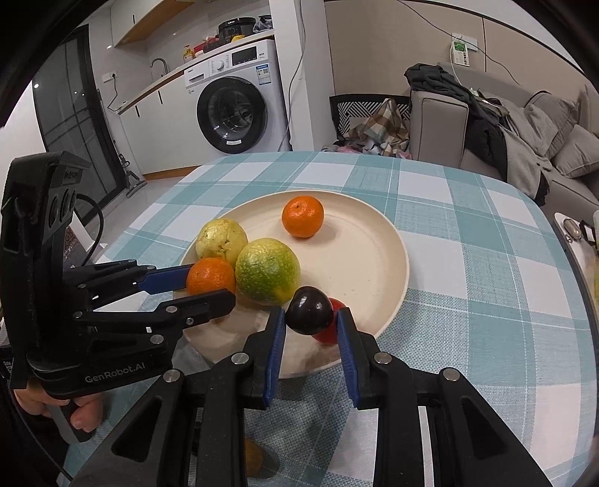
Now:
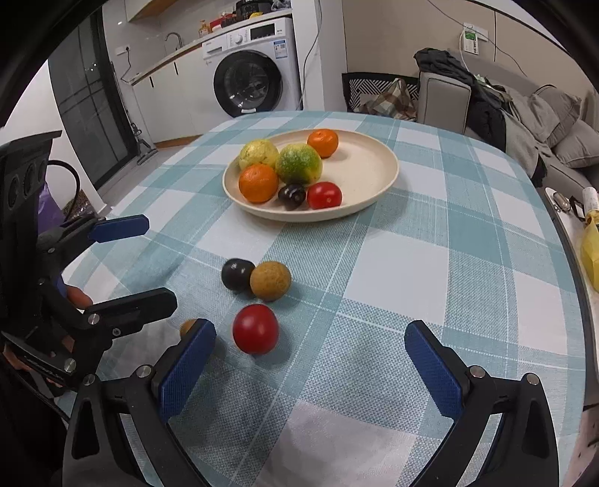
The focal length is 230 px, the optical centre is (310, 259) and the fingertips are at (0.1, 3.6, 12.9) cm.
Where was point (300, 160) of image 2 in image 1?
[265, 276]
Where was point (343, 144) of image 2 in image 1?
[330, 214]
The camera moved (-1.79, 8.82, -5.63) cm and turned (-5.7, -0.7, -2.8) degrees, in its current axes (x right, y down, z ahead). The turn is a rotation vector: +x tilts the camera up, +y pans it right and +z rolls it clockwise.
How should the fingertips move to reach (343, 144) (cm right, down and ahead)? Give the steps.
Same point in image 1: (330, 214)
Lens distortion: too large to triangulate
Depth ~ 29.1 cm
Right of the camera ~ 4.5 cm
Down from the camera ~ -16.0 cm
From the fingertips = (right, down, depth) - fingertips = (4.5, -16.0, 29.1) - (0.1, 3.6, 12.9) = (4.4, -19.6, 16.2) cm
Would closing now pinch that exact spot? no
